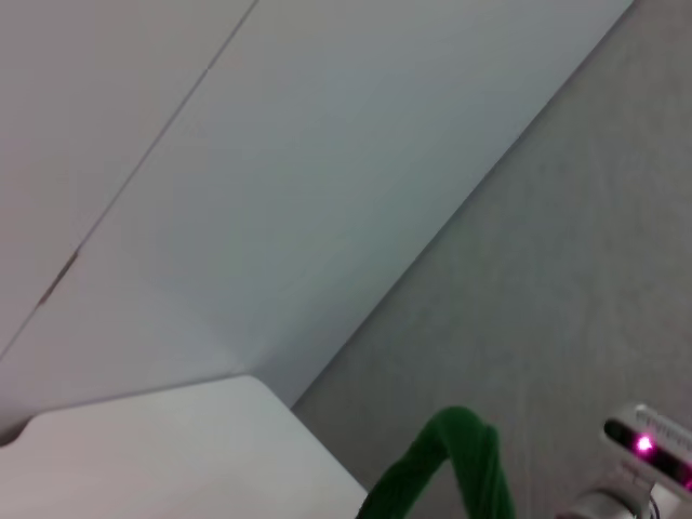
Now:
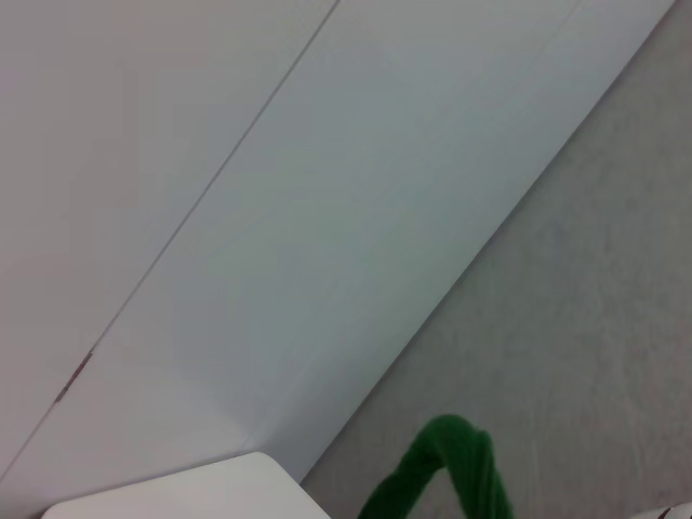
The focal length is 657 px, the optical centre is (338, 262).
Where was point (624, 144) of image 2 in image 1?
[631, 75]
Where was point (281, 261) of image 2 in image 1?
[278, 171]
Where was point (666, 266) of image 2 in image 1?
[666, 203]
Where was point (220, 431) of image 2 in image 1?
[210, 351]
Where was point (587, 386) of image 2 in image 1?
[579, 322]
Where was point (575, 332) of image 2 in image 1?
[570, 268]
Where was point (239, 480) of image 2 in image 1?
[229, 401]
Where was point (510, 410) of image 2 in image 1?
[501, 345]
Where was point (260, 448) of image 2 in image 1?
[250, 371]
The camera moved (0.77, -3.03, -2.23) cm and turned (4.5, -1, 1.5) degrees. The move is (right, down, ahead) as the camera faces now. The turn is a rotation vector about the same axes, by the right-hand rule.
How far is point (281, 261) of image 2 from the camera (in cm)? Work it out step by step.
Same point in image 1: (278, 171)
Lens distortion: small
Corrected for the turn = (278, 171) rotated by (-4.5, 1, -1.5) degrees = (288, 225)
Shift in y = 225 - 261 = -36 px
Pixels from centre = 225 - 262 = -37 px
Depth = (focal length * move down - pixels from centre * move ahead) / shift = (657 * (-3.03) - (-37) * (-2.23)) / (-36) = (-1990.71 - 82.51) / (-36) = -2073.22 / (-36) = 57.6 cm
